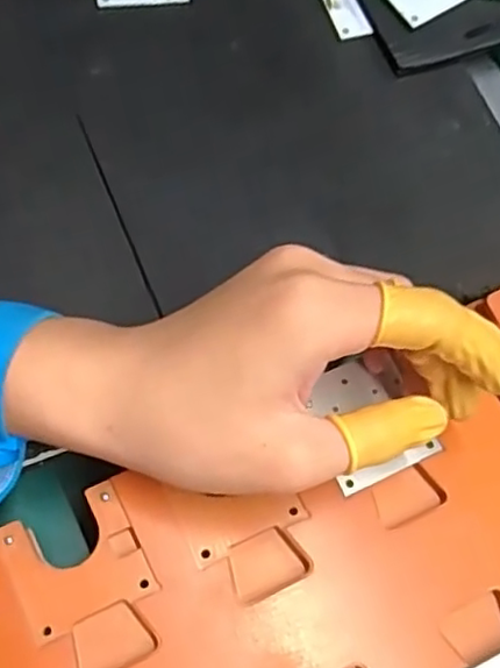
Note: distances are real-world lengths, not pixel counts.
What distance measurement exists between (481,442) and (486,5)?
0.752 ft

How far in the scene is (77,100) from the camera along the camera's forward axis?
1.142 feet

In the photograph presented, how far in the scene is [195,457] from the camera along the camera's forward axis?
0.219m

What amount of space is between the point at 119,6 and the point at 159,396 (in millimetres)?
234

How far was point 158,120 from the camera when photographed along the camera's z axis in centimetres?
35.3

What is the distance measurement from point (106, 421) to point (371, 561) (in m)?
0.110

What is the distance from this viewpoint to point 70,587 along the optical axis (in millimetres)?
244

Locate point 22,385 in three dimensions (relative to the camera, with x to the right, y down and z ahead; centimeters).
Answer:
(-7.2, 1.7, 23.0)

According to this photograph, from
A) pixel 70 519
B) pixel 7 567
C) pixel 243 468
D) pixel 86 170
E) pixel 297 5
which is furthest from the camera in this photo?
pixel 297 5

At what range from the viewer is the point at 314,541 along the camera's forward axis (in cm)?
26.0

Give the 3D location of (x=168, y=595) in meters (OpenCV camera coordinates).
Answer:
(-0.029, 0.092, 0.247)

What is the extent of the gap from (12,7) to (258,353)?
0.803 ft

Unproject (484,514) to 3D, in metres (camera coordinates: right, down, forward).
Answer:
(0.089, 0.069, 0.272)

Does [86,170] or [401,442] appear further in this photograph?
[86,170]

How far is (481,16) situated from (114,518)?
303 millimetres

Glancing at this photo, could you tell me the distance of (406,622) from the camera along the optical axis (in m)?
0.252

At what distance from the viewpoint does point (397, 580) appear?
258mm

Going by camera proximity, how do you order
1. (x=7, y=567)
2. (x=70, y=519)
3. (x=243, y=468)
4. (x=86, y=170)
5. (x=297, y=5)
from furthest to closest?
(x=297, y=5), (x=86, y=170), (x=70, y=519), (x=7, y=567), (x=243, y=468)

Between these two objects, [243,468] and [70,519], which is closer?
[243,468]

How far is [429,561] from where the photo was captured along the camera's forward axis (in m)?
0.263

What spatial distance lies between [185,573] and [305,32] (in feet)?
0.886

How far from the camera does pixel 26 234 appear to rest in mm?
330

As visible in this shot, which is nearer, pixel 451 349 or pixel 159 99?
pixel 451 349
